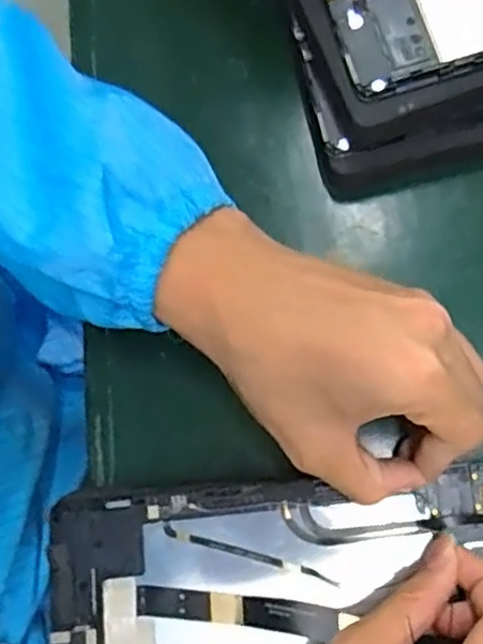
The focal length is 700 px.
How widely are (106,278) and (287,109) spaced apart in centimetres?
17.2

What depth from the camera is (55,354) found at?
1.558 feet

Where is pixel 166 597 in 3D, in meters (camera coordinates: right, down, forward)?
(-0.034, 0.130, 0.334)

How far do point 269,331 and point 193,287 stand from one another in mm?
36

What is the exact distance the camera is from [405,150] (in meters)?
0.368

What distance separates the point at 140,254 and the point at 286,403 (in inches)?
3.30

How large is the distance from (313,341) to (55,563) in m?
0.168

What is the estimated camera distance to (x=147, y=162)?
0.301 metres

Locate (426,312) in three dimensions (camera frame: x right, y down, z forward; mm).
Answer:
(75, -4, 277)

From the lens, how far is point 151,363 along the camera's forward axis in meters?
0.403

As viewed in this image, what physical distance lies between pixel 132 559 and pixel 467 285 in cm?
22.5

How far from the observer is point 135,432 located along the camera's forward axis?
1.308ft

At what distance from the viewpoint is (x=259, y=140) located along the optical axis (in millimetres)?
410

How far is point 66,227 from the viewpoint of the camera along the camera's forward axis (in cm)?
28.0

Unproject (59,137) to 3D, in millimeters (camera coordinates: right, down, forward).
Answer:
(-69, -72, 291)

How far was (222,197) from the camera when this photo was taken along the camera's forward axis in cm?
31.9

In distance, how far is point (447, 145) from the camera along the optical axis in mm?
369
